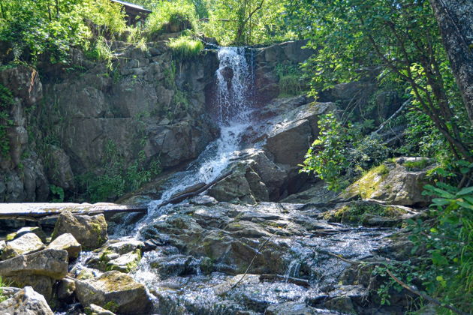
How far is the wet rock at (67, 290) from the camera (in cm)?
564.1
